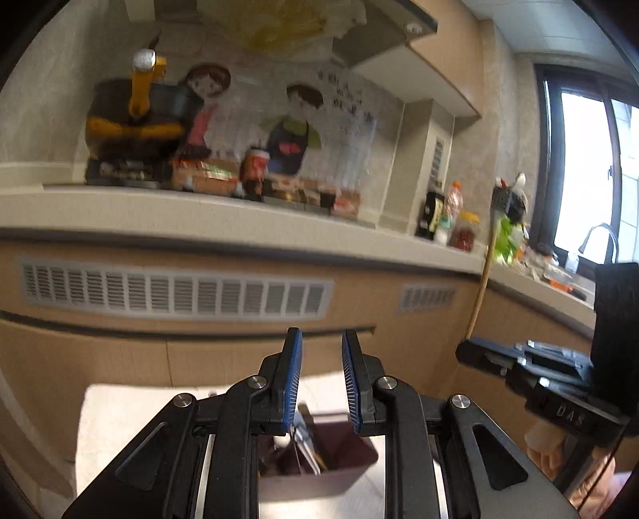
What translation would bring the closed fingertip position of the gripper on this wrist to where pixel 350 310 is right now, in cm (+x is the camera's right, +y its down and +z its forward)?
(6.1, 4.7, 36.3)

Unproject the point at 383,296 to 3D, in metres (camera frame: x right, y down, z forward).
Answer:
(0.139, 0.059, 0.530)

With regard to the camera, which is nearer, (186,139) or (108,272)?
(108,272)

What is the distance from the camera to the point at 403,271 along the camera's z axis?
53.7 cm

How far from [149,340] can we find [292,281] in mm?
269

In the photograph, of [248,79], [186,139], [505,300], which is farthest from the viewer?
[248,79]

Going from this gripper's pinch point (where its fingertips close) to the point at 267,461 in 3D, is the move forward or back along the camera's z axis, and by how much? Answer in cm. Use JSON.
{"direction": "forward", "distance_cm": 10.0}

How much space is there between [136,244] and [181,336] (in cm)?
16.7

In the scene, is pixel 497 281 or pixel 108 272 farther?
pixel 497 281

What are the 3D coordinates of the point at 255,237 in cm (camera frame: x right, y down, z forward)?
(-8.9, -4.4, 32.9)

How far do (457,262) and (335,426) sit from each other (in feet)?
1.737

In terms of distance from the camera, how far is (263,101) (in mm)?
745

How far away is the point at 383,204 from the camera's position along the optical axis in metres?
1.166

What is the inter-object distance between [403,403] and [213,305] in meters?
0.343

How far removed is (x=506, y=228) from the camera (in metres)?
0.837

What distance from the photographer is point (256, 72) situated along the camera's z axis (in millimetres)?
683

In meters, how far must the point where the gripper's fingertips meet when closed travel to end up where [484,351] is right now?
0.113

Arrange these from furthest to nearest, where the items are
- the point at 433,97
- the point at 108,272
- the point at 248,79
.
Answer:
the point at 433,97, the point at 248,79, the point at 108,272

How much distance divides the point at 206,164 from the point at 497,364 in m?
0.914

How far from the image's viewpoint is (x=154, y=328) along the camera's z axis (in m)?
0.314

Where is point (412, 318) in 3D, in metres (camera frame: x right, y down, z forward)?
(0.248, 0.132, 0.621)

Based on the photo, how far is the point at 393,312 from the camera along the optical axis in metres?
0.568

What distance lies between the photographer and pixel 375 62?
0.728 meters

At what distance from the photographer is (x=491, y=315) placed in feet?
2.157

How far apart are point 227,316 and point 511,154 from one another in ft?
4.466

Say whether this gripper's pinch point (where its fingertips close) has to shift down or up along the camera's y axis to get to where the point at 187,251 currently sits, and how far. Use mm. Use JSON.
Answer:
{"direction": "up", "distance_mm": 60}
